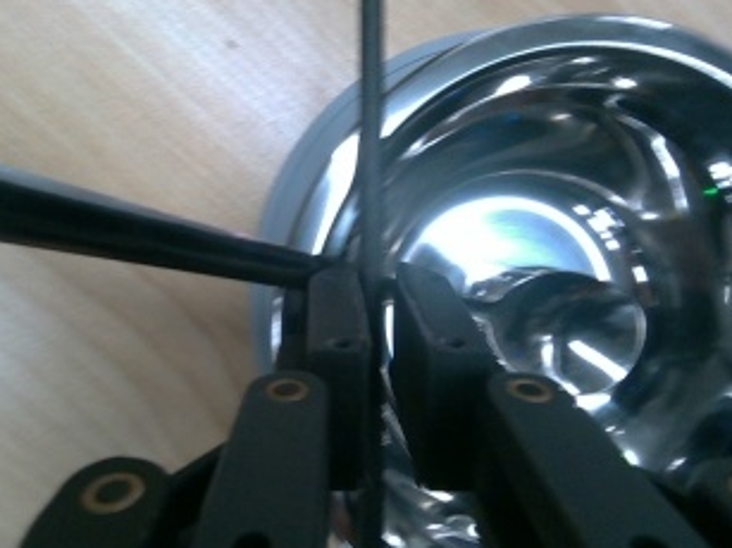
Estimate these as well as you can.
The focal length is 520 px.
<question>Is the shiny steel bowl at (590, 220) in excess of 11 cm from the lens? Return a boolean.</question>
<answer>true</answer>
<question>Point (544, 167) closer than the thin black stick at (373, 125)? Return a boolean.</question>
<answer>false</answer>
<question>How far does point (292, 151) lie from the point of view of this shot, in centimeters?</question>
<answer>15.1 cm</answer>
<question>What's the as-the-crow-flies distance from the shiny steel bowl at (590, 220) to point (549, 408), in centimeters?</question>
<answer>9.5 cm</answer>
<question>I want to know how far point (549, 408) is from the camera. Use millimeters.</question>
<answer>68 mm</answer>
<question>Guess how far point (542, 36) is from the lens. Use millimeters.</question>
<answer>110 mm</answer>
